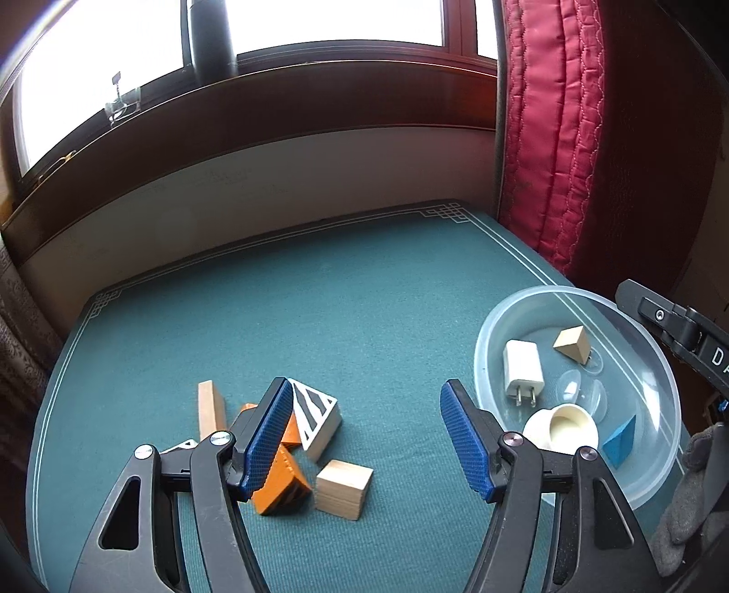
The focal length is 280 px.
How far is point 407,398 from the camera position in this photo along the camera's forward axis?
0.210 meters

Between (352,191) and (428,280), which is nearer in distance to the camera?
(428,280)

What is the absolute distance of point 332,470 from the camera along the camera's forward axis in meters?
0.158

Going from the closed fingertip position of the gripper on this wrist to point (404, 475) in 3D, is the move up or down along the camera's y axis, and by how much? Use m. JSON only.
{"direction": "down", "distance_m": 0.077}

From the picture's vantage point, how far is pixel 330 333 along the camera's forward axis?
0.266m

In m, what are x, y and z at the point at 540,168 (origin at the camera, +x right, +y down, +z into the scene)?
(0.239, -0.191, 0.291)

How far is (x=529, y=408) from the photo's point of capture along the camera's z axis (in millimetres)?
187

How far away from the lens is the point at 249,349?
0.843 feet

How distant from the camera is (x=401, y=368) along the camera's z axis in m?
0.231

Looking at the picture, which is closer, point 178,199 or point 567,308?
point 567,308

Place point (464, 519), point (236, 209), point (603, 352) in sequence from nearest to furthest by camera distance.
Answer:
point (464, 519) → point (603, 352) → point (236, 209)

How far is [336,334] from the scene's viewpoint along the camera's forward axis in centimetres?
26.5

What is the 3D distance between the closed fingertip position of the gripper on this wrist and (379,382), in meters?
0.097

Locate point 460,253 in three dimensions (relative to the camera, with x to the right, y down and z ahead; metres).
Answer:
(0.128, -0.074, 0.356)

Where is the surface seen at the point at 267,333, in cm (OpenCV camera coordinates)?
(-9.8, 2.5, 27.1)

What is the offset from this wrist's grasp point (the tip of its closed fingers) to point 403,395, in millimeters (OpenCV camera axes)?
(31, 33, 82)

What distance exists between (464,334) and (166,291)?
0.405m

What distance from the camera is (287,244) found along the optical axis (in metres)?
0.402

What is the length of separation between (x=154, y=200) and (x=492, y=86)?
23.58 inches

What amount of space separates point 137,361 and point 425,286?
1.158 feet

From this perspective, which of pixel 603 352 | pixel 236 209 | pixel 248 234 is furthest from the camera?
pixel 248 234

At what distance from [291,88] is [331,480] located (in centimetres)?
43.8

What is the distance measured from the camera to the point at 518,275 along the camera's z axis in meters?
0.314

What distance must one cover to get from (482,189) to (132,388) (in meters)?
0.649

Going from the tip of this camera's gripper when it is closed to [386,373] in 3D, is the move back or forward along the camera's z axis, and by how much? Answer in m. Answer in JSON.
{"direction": "forward", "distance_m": 0.099}

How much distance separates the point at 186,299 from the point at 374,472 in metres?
0.316
